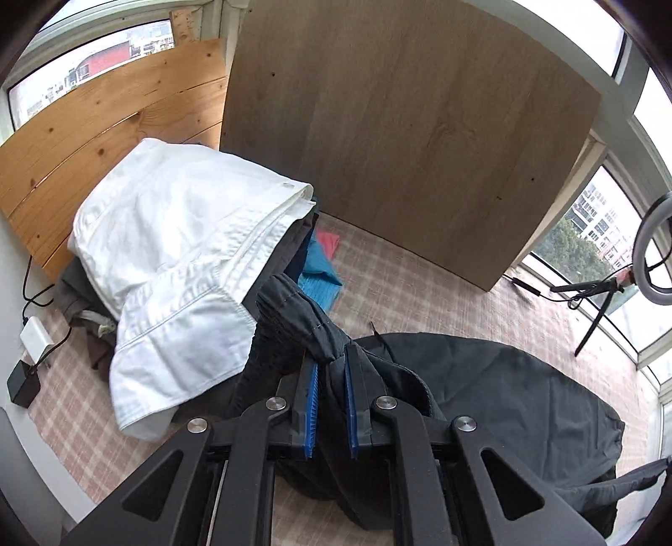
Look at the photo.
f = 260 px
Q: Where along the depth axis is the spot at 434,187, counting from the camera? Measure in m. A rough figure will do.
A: Depth: 0.32 m.
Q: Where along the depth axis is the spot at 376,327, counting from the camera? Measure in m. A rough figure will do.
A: Depth: 0.32 m.
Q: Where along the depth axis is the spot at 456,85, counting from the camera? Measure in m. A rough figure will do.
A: Depth: 0.22 m.
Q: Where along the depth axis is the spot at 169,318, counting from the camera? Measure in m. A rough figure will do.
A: Depth: 0.16 m.
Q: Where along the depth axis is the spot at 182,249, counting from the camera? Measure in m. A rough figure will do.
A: Depth: 0.18 m.
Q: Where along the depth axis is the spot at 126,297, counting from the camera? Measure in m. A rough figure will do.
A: Depth: 0.17 m.
